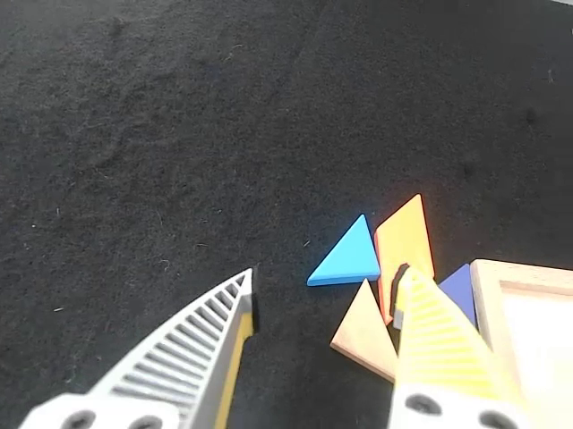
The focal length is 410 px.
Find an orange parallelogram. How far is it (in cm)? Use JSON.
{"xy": [404, 236], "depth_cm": 19.8}
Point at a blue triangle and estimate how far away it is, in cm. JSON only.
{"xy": [346, 256], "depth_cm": 19.0}
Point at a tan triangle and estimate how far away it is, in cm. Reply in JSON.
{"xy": [365, 332], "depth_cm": 17.4}
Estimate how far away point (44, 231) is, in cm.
19.5
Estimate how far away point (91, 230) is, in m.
0.20
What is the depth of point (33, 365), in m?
0.16
